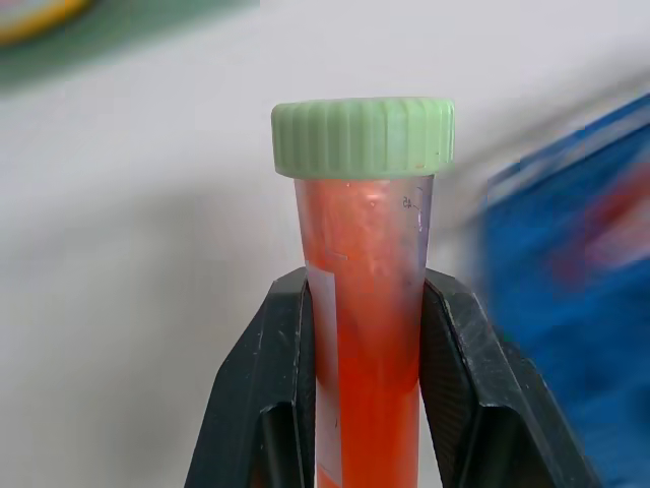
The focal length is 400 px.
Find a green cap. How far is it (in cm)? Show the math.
Position in the image: (352, 137)
Edges: (273, 138), (453, 138)
Span in the image = 453 - 273 = 180 px
True span ~ 3.2 cm
Depth = focal length * true span / span in the image = 400 * 3.2 / 180 = 7.1 cm
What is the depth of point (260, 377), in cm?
6.2
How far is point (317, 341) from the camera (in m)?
0.083
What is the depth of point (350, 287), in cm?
7.5
